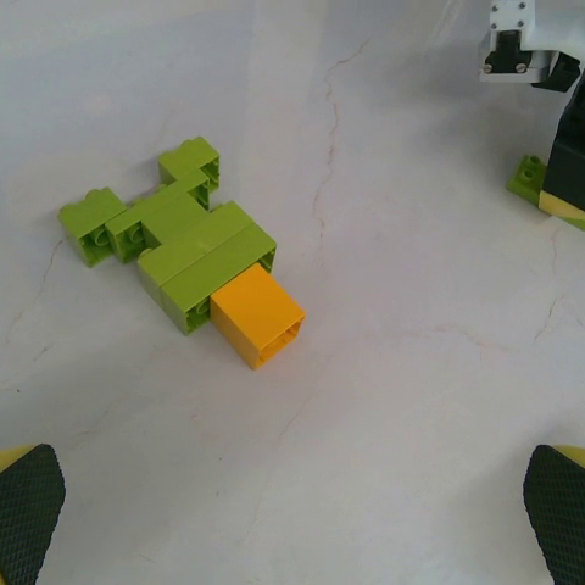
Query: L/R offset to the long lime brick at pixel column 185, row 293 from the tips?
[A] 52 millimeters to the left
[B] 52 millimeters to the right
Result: [A] 52 millimeters to the left
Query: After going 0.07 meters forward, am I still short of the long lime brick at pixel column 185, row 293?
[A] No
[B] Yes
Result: [B] Yes
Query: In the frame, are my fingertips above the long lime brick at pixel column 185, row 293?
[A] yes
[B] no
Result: [B] no
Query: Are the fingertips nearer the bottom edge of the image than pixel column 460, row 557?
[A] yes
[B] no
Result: [B] no
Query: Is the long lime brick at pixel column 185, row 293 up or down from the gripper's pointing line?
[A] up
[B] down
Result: [B] down
